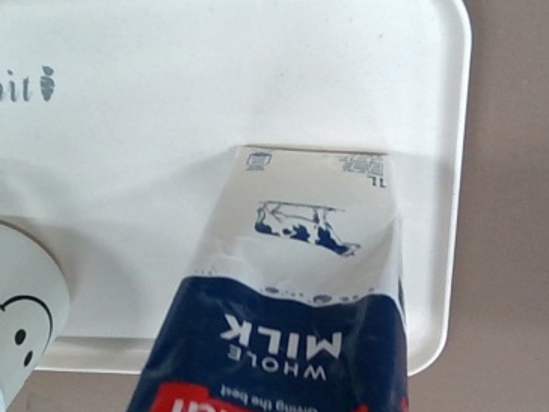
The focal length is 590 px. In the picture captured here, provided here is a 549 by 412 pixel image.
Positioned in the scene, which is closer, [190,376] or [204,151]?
[190,376]

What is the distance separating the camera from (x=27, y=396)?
40.5 centimetres

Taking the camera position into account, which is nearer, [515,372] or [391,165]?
[391,165]

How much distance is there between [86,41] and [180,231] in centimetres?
10.3

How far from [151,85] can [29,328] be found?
137 mm

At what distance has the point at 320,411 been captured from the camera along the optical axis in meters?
0.144

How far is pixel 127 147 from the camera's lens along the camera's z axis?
0.300 meters

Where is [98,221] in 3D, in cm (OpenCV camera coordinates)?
(-9.5, 0.9, 32.4)

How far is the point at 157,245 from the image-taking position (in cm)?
32.5

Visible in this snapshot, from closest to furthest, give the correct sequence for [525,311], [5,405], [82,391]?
[5,405] → [525,311] → [82,391]

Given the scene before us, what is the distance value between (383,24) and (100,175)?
16.0 cm

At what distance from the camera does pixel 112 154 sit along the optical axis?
30.4 centimetres

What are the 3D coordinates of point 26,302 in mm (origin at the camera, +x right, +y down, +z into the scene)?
(-127, 50, 302)

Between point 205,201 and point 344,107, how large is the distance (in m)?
0.088

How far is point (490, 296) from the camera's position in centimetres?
31.1

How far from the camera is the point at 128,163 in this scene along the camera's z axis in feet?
0.999

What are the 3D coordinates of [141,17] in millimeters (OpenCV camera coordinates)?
(-59, -83, 271)

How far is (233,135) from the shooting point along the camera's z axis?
0.289 meters

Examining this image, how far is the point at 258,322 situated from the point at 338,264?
0.135 feet

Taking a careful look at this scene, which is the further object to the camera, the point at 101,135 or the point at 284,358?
the point at 101,135

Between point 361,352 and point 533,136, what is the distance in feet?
0.528

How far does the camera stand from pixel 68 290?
34.9 centimetres

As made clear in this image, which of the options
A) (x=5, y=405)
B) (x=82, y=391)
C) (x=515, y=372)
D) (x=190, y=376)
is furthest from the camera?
(x=82, y=391)
